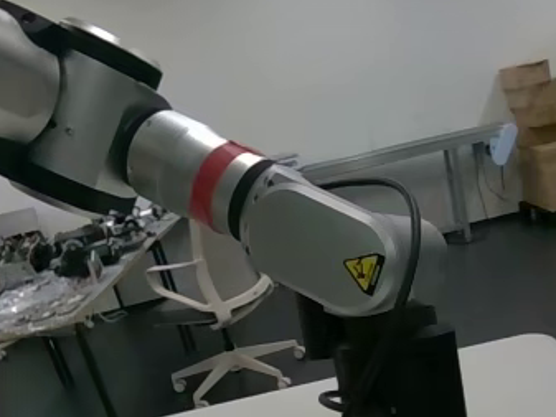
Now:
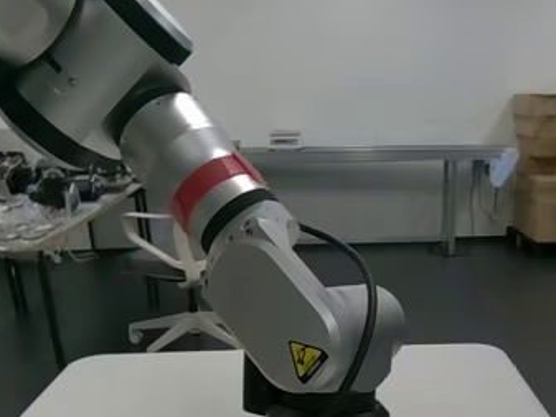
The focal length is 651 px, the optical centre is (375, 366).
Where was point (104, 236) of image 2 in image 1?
[131, 293]
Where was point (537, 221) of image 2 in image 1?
[548, 191]
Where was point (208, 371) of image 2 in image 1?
[266, 414]
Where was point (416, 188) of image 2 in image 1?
[421, 183]
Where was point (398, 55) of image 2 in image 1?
[377, 56]
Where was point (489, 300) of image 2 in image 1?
[516, 280]
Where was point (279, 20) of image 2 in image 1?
[255, 49]
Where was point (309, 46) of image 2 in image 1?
[289, 68]
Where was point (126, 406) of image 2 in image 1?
out of view
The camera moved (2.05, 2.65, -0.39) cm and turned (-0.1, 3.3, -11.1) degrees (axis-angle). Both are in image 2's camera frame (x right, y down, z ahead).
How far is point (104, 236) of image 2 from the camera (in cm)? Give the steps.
Match in image 1: (131, 293)
Lens distortion: small
Without the rotation = (131, 293) rotated by (0.1, -3.3, 11.1) degrees = (107, 240)
Shift in y = 240 - 236 = 4 px, too small to triangulate
Depth: about 497.9 cm
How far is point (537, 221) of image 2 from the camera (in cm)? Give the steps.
Match in image 1: (548, 191)
Lens distortion: small
Without the rotation = (548, 191) rotated by (0.1, -3.3, 11.1) degrees = (539, 225)
Shift in y = 225 - 221 = 4 px, too small to triangulate
Depth: about 496.9 cm
